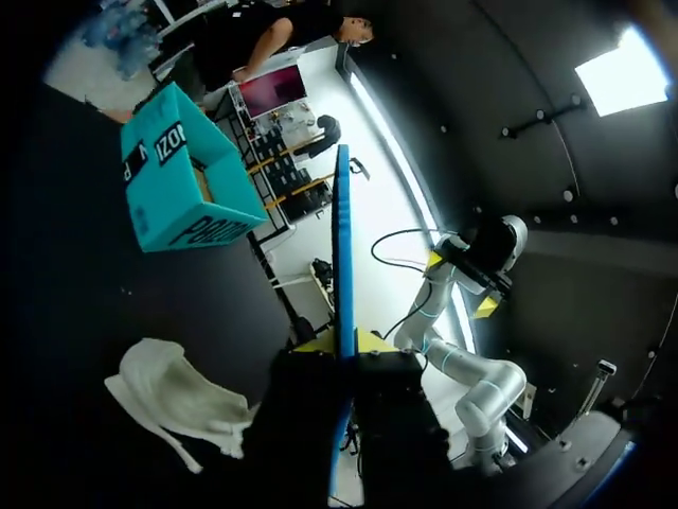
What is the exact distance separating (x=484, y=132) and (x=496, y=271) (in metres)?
2.975

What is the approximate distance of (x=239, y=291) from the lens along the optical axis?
1.935 ft

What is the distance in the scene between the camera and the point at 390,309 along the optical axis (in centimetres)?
340.3

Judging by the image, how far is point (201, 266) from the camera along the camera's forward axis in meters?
0.441

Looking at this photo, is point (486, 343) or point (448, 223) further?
point (486, 343)

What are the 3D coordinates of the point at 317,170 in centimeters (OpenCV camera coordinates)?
(-38.1, -113.6, 304.8)

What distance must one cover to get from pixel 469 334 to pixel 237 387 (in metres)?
3.980

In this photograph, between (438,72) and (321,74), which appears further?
(321,74)

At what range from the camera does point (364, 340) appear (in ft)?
0.301

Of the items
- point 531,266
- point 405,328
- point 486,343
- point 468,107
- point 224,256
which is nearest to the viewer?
point 224,256

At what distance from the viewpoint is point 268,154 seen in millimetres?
2701

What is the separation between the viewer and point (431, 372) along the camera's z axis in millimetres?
3543

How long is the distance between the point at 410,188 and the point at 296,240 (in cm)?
191.3

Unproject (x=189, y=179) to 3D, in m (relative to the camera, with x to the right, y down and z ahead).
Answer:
(-0.221, -0.100, 0.252)

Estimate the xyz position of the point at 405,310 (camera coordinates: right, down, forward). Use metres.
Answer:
(0.987, 0.974, 3.422)

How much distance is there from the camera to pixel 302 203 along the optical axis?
109.80 inches

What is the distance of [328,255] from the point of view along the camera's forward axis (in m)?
3.269

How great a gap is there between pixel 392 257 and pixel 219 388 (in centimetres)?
329.3

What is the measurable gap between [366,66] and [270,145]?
220.3 cm

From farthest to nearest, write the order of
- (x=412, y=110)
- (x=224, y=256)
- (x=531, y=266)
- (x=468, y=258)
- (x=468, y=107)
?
(x=412, y=110)
(x=531, y=266)
(x=468, y=107)
(x=224, y=256)
(x=468, y=258)

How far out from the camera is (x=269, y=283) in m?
0.891

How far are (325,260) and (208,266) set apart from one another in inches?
110.09
